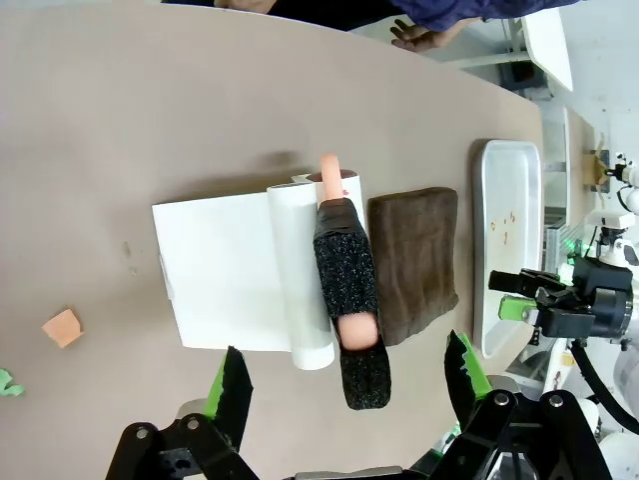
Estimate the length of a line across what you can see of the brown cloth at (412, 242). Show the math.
Actual size ≈ 16.8 cm
Endpoints: (412, 192), (414, 334)
Size in the image = √((414 − 412)² + (334 − 192)²) = 142 px
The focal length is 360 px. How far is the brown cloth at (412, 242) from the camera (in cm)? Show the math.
Distance = focal length × actual size / size in the image = 360 × 16.8 / 142 = 42.6 cm
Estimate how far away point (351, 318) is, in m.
0.14
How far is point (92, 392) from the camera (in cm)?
20.0
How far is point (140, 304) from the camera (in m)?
0.22
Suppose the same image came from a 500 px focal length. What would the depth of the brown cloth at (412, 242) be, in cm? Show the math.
Distance = focal length × actual size / size in the image = 500 × 16.8 / 142 = 59.2 cm
